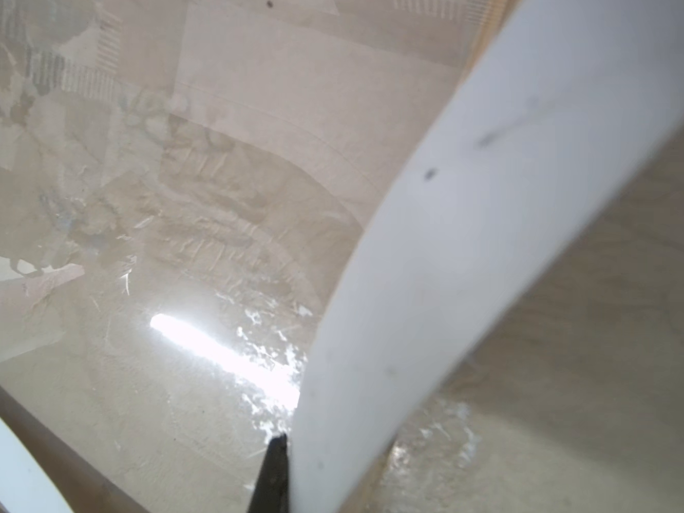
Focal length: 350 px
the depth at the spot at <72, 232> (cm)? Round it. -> I'd say 14 cm.
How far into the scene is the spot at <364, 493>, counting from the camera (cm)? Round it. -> I'd estimate 13 cm.
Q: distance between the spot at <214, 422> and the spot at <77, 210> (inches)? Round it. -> It's about 4 in.
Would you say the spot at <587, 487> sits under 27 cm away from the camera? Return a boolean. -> True
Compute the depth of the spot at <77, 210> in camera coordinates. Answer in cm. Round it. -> 14 cm, roughly.
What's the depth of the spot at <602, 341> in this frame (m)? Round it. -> Depth: 0.11 m.
